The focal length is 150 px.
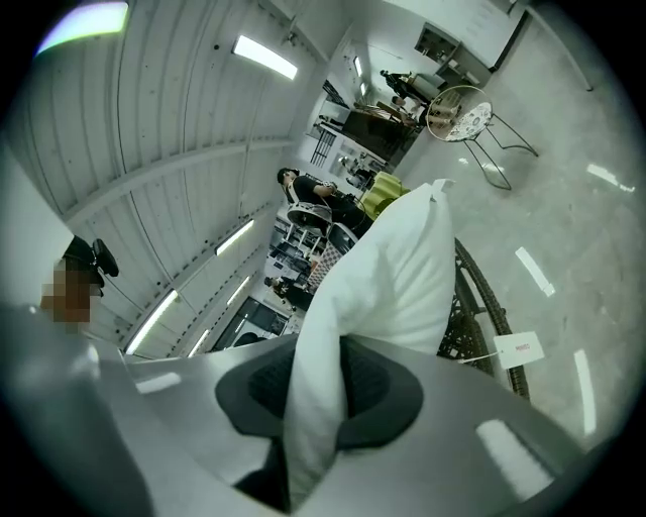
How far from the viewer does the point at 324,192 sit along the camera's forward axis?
1.385 m

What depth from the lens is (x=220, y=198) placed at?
7.762ft

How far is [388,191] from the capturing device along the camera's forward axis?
172.9cm

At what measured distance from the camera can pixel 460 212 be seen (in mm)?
1084

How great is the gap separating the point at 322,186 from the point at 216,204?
2.155 metres

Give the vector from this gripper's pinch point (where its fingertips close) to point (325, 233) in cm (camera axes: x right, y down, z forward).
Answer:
(4.5, -32.5, 151.3)

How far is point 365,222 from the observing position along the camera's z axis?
1.464 meters

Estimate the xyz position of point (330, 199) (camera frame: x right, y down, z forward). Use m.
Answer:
(0.084, -0.587, 1.441)

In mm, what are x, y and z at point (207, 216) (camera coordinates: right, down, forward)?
(-2031, -755, 2286)

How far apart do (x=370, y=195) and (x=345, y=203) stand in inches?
23.22

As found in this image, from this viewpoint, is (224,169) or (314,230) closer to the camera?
(314,230)

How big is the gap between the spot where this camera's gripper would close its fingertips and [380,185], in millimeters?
2041

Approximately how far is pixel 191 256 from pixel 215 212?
95.0 cm

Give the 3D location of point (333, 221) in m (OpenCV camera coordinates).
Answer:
(0.112, -0.362, 1.447)

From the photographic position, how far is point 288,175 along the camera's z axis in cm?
154.7

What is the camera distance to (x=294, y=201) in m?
1.448

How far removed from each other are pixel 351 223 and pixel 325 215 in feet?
0.891

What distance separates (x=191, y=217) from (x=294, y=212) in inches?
73.96

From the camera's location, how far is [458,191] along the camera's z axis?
3.898 ft

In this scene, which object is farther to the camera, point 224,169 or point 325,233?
point 224,169

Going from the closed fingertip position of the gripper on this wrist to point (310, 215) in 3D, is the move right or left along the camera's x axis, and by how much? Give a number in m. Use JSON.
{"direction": "left", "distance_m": 0.111}

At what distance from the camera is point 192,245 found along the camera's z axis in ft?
7.361

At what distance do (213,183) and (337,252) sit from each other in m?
2.526
